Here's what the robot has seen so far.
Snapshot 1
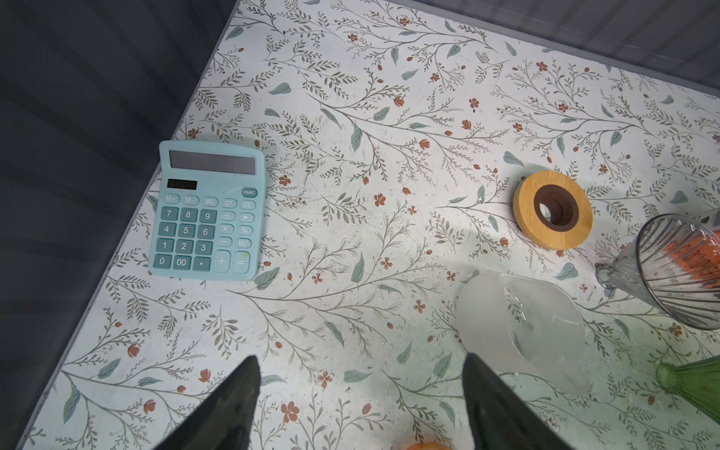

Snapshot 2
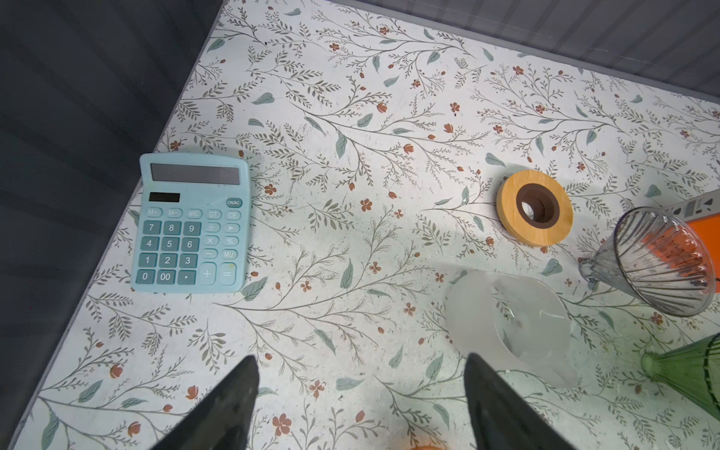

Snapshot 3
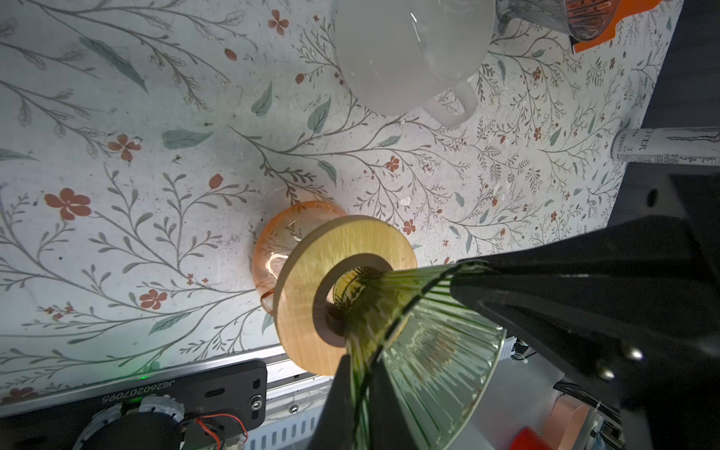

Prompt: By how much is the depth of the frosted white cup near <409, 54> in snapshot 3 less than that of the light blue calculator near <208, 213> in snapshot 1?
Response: 0.134 m

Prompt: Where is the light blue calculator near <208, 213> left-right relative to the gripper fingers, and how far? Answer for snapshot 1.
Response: Left by 0.172 m

